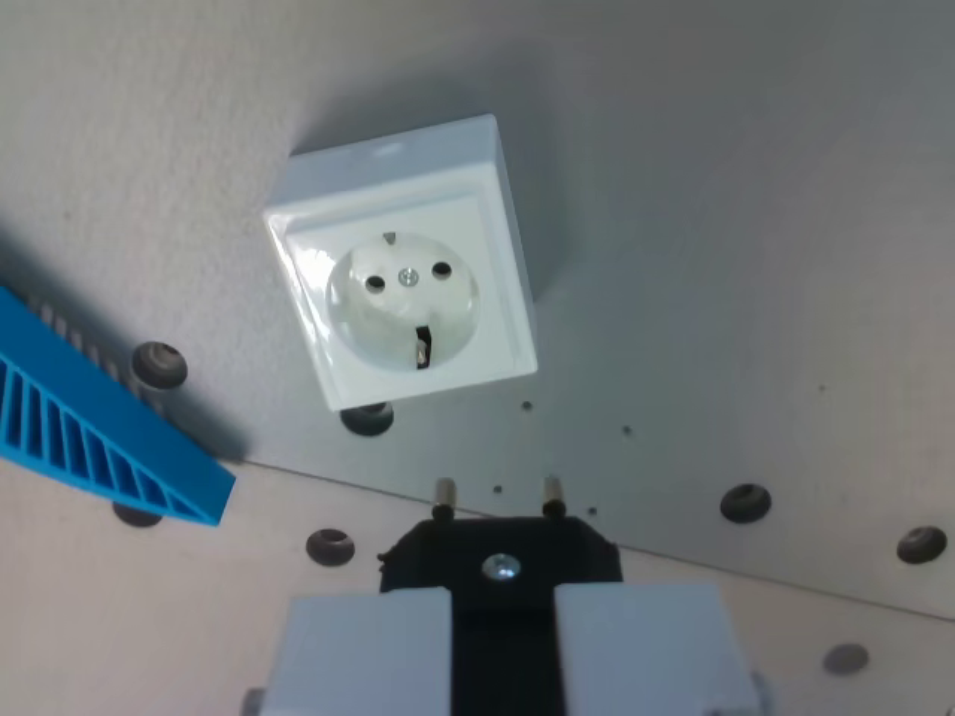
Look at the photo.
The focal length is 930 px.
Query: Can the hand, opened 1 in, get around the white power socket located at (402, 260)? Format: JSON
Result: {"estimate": false}
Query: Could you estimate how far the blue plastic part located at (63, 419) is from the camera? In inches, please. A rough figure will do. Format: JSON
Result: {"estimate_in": 11}
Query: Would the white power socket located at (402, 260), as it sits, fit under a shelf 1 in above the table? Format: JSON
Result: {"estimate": false}
